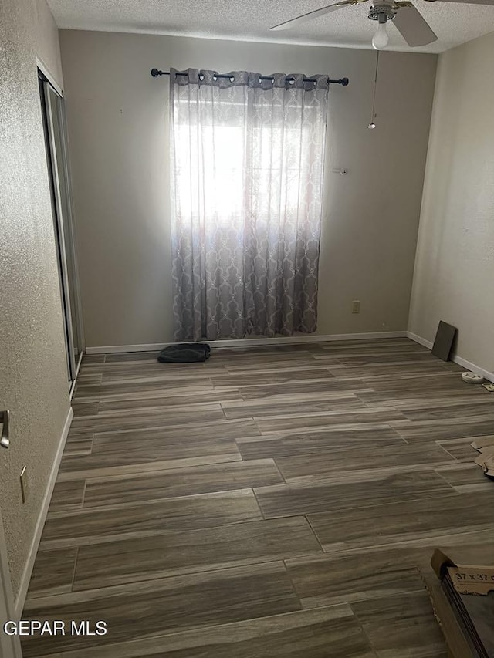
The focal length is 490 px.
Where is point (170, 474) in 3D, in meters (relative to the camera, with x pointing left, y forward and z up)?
(0.39, 2.52, -0.75)

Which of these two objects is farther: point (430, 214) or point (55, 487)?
point (430, 214)

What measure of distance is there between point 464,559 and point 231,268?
3.01 m

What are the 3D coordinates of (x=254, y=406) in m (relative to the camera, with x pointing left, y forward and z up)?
(-0.05, 3.34, -0.53)

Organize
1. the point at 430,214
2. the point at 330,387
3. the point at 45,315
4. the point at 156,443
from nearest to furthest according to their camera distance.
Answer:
the point at 45,315, the point at 156,443, the point at 330,387, the point at 430,214

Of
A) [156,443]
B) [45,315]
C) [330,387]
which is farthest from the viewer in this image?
[330,387]

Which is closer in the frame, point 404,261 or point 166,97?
point 166,97

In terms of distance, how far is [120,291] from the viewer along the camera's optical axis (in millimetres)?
4273

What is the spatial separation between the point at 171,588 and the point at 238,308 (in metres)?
2.85

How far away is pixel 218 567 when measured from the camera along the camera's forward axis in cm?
191

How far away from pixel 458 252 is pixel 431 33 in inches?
85.3

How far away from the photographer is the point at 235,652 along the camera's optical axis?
5.11ft

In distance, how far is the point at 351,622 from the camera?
1.68m

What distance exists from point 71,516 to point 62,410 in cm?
77

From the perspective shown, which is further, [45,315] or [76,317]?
[76,317]

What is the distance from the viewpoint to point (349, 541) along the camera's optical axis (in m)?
2.05

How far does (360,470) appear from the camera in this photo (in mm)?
2582

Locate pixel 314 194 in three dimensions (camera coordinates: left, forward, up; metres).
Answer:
(-0.59, 4.27, 1.18)

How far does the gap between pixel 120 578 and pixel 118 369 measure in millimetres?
2337

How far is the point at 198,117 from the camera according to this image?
155 inches

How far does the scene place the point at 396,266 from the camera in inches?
188

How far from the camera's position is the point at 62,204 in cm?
377

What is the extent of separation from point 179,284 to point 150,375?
0.85m
